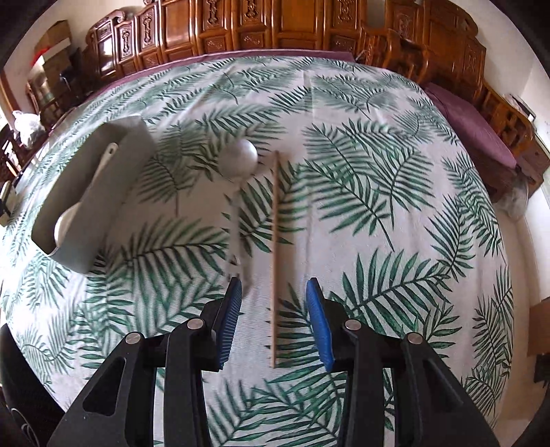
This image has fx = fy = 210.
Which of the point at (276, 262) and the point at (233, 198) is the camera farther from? the point at (233, 198)
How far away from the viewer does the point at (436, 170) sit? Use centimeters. 21.5 cm
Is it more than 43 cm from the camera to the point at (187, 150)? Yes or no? no
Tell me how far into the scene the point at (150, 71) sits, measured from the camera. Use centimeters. 82.5 cm
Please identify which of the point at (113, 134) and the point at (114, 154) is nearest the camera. the point at (114, 154)
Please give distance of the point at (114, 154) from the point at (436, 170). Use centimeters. 39.6 cm
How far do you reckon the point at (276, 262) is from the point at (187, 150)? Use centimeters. 18.1 cm
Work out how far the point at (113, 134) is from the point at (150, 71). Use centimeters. 111.5 cm
